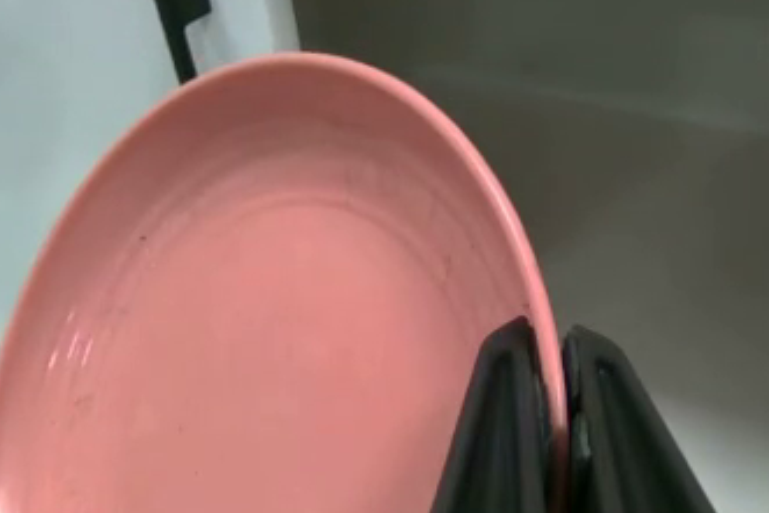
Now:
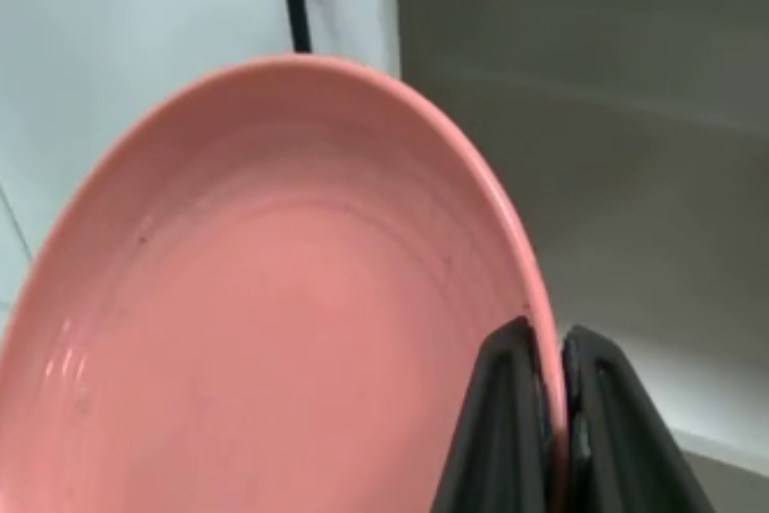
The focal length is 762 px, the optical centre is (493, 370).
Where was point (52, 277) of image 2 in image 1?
moved
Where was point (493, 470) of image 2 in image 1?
on the gripper
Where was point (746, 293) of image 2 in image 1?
[727, 327]
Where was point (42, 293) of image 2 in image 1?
moved
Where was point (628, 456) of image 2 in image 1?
on the gripper
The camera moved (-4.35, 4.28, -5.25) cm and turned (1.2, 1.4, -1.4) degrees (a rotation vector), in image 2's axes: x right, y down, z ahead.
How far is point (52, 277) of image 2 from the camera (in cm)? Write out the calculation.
Same point in image 1: it moved, so can't triangulate
Depth ≈ 18.5 cm
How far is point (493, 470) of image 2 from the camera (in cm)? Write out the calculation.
Same point in image 1: it moves with the camera, so can't triangulate
Depth ≈ 9.1 cm
